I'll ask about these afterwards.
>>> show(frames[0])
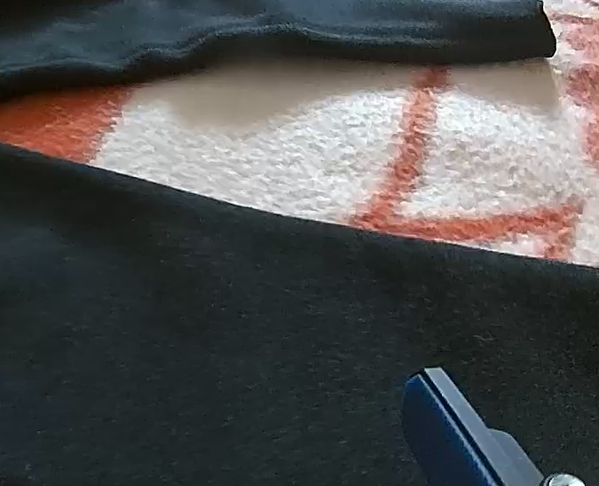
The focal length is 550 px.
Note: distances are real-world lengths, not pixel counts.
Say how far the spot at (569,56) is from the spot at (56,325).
Around 322 mm.
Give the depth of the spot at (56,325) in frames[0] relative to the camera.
Roughly 163 mm from the viewpoint.
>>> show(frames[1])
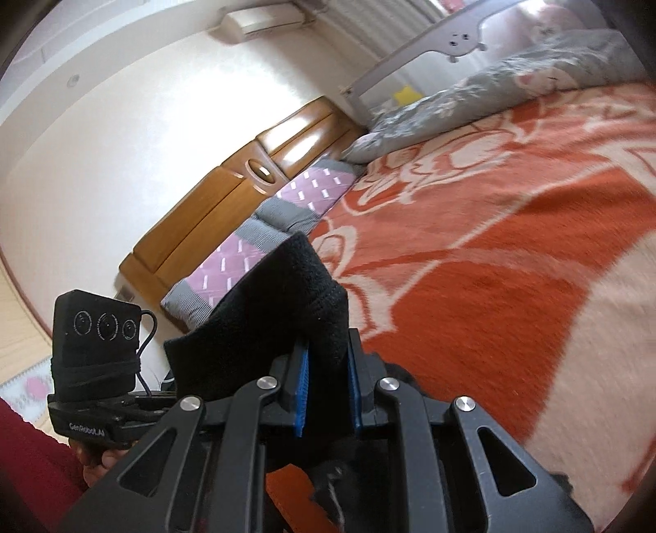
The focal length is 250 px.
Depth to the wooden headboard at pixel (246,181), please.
Somewhere near 1273 mm.
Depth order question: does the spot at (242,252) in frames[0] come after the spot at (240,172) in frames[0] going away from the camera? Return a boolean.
false
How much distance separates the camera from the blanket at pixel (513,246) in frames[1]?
Depth: 271 mm.
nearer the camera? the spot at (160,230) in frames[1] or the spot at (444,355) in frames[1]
It's the spot at (444,355) in frames[1].
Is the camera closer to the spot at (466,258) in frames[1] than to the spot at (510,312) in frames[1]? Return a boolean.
false
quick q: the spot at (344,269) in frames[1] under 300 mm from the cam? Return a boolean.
false
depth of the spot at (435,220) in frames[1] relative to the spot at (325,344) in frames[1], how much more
That's about 353 mm.
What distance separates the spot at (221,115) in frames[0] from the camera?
I'd estimate 250 mm.
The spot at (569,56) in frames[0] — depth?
Roughly 302 mm.
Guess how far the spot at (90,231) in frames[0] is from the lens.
Approximately 189 mm.
